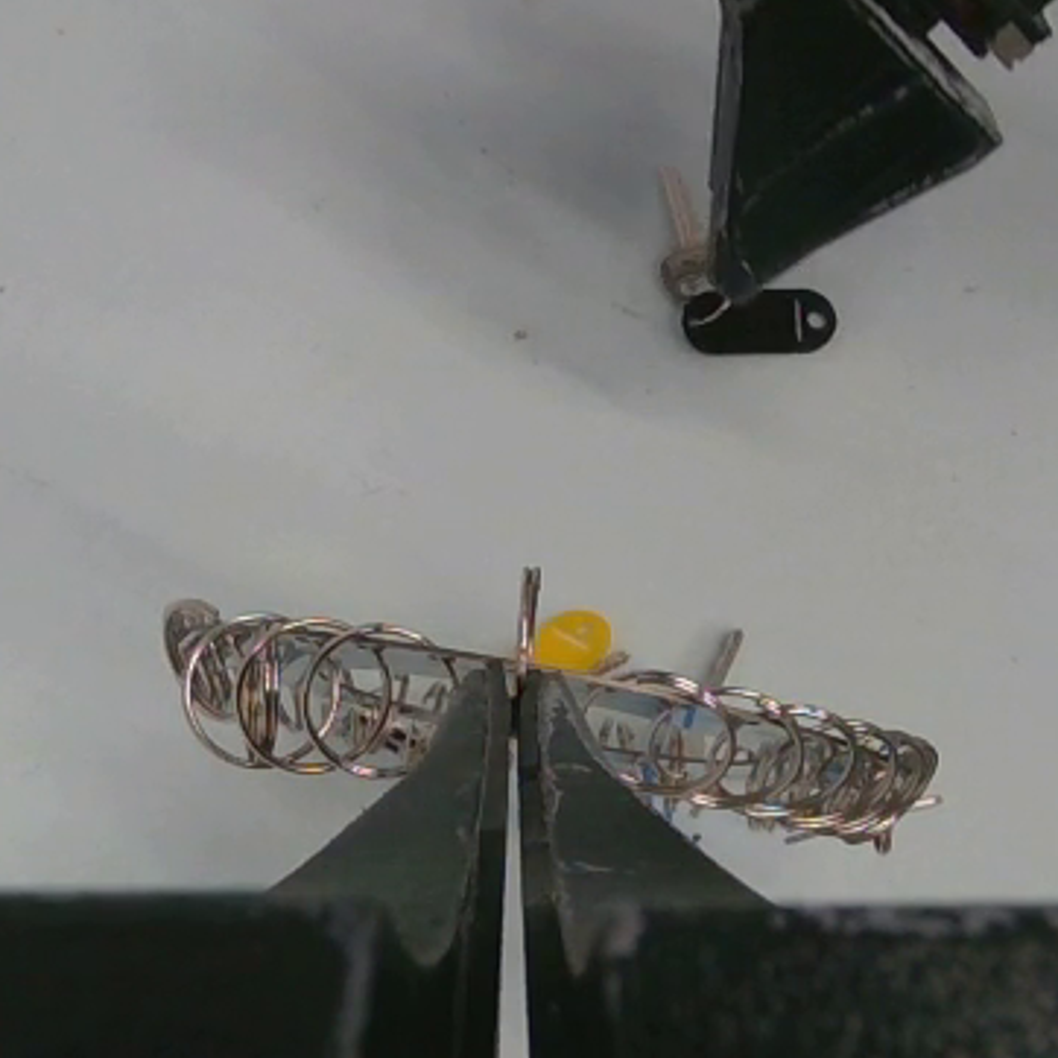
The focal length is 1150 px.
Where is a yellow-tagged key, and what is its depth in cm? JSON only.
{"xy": [571, 641], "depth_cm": 33.7}
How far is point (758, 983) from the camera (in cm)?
3.3
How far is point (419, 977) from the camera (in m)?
0.043
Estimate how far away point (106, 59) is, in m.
0.414
